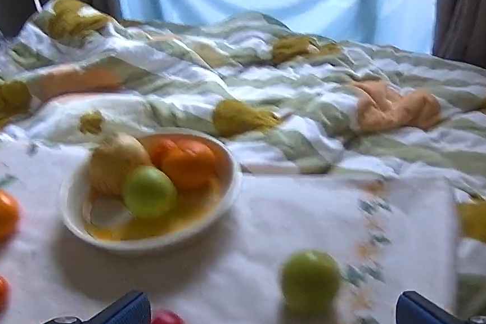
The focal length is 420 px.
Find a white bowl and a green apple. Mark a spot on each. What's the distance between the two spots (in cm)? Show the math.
White bowl: at (227, 193), depth ≈ 41.3 cm
Green apple: at (310, 280), depth ≈ 31.9 cm
Difference in the image plane ≈ 10.0 cm
Depth difference = 41.3 - 31.9 = 9.4 cm
Straight-line distance = sqrt(difference in the image plane^2 + depth difference^2) = sqrt(10.0^2 + 9.4^2) = 13.7 cm
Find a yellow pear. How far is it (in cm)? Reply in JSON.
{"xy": [117, 164], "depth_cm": 42.4}
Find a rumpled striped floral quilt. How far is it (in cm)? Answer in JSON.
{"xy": [320, 103], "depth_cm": 87.4}
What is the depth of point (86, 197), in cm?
44.4
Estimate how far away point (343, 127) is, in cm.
86.2
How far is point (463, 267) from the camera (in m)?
0.522
